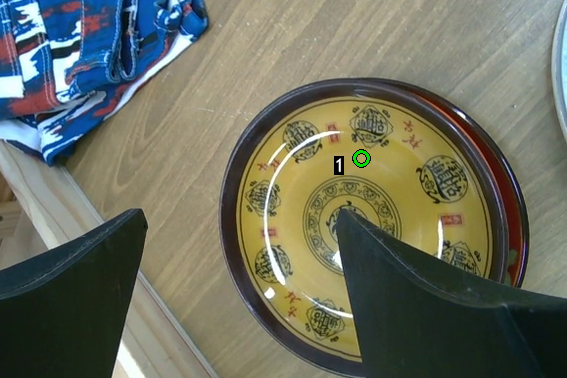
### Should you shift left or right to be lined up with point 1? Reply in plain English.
Horizontally, point 1 is offset from the gripper to the right.

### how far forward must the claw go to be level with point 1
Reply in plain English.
The fingertips would draw level with point 1 after a forward move of 53 millimeters.

